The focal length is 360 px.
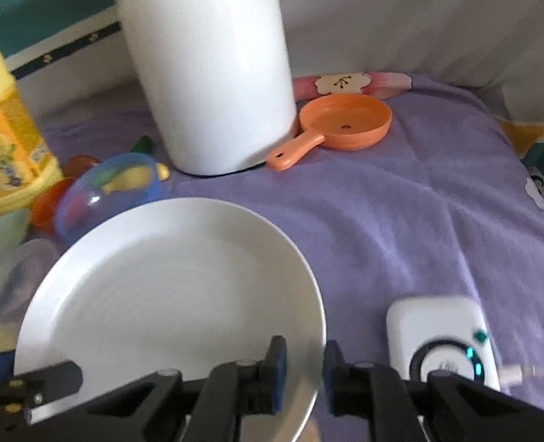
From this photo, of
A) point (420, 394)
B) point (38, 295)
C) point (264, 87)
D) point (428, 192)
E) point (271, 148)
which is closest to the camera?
point (420, 394)

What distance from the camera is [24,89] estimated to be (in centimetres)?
44.2

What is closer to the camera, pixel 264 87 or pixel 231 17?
pixel 231 17

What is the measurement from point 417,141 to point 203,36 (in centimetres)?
22.0

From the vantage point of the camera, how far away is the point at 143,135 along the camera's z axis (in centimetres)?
42.5

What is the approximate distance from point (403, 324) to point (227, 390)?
0.140 meters

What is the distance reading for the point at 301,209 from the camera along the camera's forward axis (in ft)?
0.934

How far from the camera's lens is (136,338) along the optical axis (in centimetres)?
17.3

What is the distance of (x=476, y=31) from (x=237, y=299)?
397mm

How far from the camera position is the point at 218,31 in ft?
0.832

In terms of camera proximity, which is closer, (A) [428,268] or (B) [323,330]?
(B) [323,330]

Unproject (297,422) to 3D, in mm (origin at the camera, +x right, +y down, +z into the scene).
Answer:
(9, 75, 118)

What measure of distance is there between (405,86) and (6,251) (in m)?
0.513

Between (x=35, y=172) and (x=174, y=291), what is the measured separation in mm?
296

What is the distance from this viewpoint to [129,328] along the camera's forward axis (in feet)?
0.580

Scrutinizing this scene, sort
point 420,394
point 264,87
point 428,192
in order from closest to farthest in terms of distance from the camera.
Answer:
point 420,394
point 428,192
point 264,87

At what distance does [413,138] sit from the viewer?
0.328 metres

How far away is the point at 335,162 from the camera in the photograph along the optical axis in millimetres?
316

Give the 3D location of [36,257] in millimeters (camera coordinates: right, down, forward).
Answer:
(-252, 30, 317)

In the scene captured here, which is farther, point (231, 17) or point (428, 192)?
point (428, 192)

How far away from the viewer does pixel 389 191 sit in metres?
0.282

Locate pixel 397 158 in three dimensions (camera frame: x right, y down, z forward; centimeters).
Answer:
(11.4, -5.9, 31.0)

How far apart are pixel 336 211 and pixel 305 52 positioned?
0.233 m
